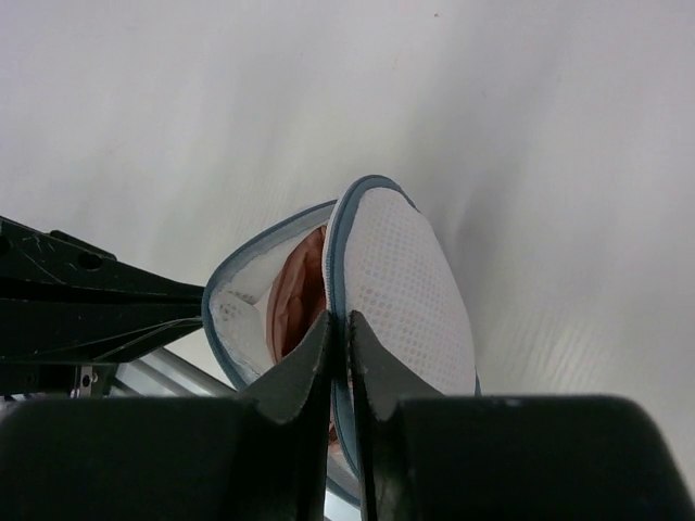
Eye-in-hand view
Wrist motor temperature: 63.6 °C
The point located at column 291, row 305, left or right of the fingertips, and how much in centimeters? left: 2.4
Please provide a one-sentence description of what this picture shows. Black gripper jaws hold a white textured fabric item with blue-grey trim over a pale surface, with a brown item partly visible inside it and another black mechanical part at the left.
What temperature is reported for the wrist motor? 63.6 °C
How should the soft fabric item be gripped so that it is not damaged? Gently, by its edge
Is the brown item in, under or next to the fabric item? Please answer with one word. In
